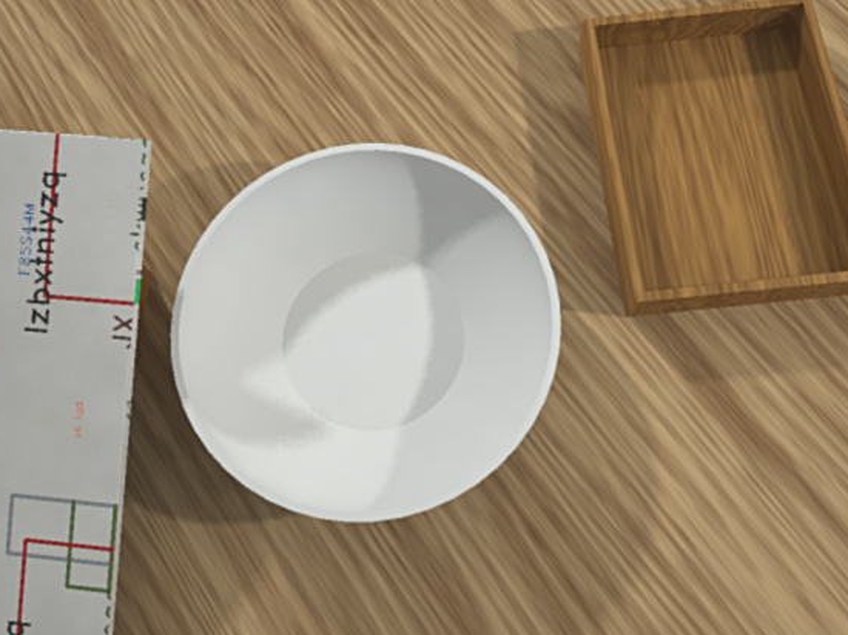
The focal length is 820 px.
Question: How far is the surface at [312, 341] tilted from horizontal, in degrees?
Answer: 0°

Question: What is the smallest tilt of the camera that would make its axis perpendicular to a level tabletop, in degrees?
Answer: 16°

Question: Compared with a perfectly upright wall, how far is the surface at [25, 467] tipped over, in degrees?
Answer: 71°

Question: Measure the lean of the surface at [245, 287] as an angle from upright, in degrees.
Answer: 56°

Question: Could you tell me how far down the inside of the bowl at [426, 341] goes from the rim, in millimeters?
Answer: 36 mm

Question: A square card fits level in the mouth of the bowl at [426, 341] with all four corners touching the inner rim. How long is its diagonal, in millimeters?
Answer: 162 mm

